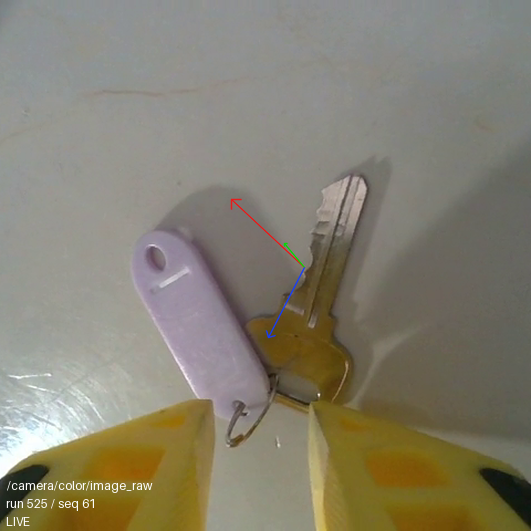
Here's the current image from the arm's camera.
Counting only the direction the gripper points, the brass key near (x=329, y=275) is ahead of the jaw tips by 7mm.
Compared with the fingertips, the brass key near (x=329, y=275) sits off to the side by 13mm right.
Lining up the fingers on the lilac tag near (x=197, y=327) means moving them 15mm left and 16mm up.
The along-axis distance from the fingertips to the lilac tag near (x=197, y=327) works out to 12mm.
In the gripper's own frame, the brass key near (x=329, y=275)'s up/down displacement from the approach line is 32mm up.
